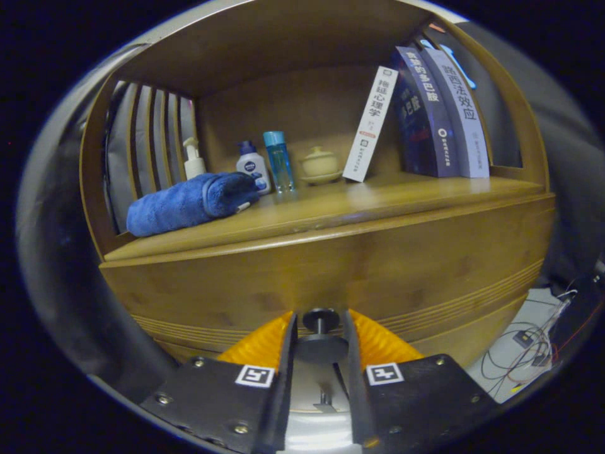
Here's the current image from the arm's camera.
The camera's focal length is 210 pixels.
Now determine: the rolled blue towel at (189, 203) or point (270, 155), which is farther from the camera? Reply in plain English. Point (270, 155) is deeper.
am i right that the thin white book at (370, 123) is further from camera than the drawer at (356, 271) yep
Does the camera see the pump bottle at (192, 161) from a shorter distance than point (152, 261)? nope
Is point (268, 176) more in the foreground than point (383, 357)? nope
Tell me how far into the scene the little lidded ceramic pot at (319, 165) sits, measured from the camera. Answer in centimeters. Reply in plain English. The depth is 35.3 centimetres.
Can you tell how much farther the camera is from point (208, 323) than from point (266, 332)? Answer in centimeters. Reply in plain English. by 4.8 centimetres
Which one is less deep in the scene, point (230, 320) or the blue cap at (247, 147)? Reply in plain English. The nearer one is point (230, 320).
